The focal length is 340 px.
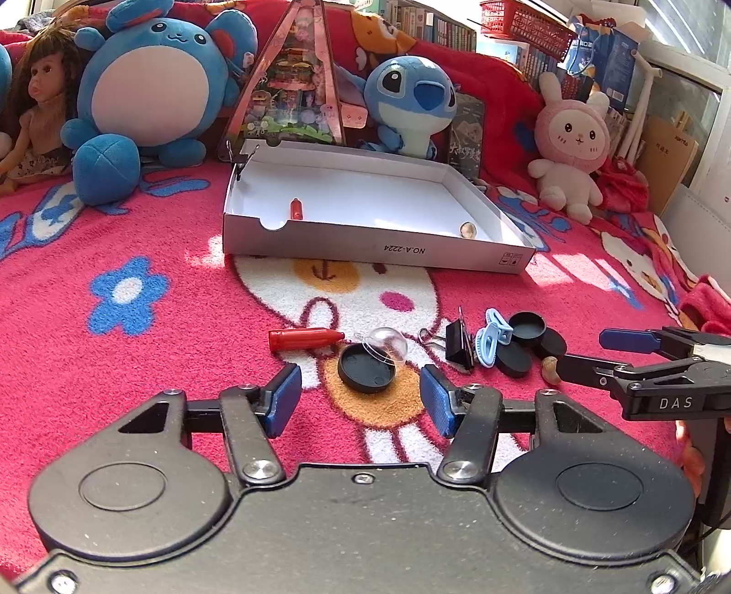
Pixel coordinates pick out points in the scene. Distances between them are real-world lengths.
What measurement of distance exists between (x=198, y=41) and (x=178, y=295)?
13.11 inches

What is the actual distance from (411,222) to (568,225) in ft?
1.169

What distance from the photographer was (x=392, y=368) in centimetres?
20.2

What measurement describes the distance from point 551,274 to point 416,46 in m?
0.446

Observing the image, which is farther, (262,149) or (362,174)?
(362,174)

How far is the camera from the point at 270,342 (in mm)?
194

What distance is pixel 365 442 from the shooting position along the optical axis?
0.535 ft

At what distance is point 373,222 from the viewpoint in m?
0.345

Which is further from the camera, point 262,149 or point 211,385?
point 262,149

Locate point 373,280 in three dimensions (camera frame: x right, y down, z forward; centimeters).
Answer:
(0.9, -0.6, 27.4)

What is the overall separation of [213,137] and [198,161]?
53 mm

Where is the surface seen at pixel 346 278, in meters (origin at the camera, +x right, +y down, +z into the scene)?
(-0.013, -0.007, 0.268)

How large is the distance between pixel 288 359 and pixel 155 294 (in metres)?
0.107

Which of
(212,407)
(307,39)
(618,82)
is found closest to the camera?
(212,407)

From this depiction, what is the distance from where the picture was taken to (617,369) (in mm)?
154

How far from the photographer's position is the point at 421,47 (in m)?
0.490

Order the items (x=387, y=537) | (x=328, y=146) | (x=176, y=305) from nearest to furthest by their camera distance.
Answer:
(x=387, y=537) → (x=176, y=305) → (x=328, y=146)

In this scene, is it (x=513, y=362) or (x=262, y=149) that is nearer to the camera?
(x=513, y=362)

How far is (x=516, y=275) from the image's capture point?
344 mm

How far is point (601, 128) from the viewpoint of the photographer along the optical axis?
507mm

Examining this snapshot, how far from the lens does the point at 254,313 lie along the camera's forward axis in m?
0.217

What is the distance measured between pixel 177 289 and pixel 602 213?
792 mm

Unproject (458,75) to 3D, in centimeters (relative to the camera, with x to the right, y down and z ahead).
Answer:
(17.6, -39.0, 52.3)
